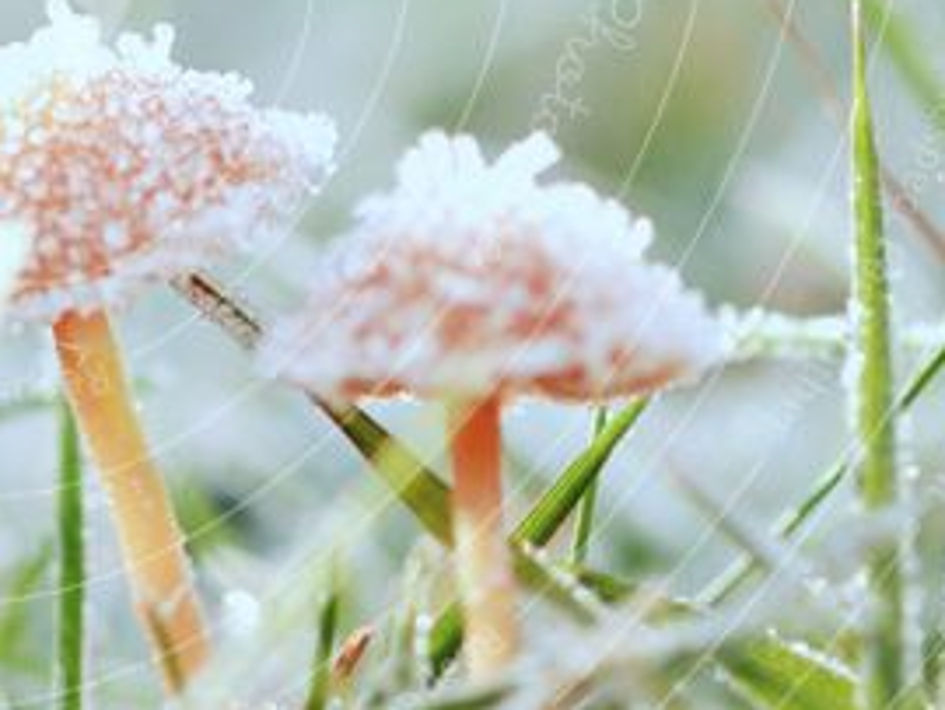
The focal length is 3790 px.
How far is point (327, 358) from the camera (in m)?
0.183
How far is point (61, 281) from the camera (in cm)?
18.8
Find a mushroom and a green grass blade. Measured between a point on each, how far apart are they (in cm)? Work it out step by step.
Mushroom: at (92, 236), depth ≈ 18.7 cm
Green grass blade: at (876, 396), depth ≈ 19.1 cm
Difference across the image ≈ 4.0 cm
Depth difference = 19.1 - 18.7 = 0.4 cm
Straight-line distance = sqrt(difference across the image^2 + depth difference^2) = sqrt(4.0^2 + 0.4^2) = 4.0 cm
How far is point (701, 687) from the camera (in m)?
0.192
